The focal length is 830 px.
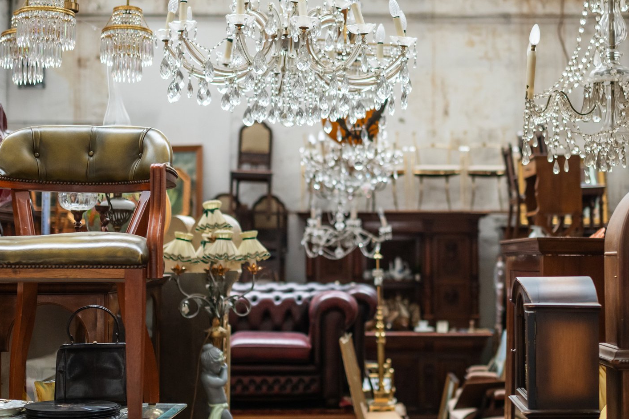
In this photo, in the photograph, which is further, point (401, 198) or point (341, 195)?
point (401, 198)

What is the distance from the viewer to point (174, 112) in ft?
32.6

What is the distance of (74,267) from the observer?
8.12ft

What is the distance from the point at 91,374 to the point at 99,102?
7877mm

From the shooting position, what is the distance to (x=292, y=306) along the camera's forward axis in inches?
225

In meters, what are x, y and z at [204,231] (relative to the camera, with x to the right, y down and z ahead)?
(-0.53, 0.11, 4.03)

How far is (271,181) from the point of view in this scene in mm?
9479

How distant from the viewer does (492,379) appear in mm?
6917

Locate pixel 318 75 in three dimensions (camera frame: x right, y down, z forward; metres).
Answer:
(0.02, -0.64, 3.98)

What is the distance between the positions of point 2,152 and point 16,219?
1.05ft

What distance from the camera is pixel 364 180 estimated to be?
25.0 feet

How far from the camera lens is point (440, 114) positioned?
979 cm

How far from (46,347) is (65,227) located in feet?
11.2

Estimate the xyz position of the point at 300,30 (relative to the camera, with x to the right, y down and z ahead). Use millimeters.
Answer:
(-59, -792, 3671)

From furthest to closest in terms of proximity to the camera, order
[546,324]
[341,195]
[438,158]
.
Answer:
1. [438,158]
2. [341,195]
3. [546,324]

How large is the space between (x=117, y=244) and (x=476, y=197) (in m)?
7.73

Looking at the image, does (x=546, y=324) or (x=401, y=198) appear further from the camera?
(x=401, y=198)

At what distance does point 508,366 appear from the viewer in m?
4.10

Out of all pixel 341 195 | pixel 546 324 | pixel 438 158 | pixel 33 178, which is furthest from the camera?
pixel 438 158

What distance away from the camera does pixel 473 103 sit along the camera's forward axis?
32.0 ft

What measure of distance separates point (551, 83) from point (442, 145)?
1.57m

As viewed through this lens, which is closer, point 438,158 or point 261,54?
point 261,54

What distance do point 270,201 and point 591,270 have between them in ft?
19.3
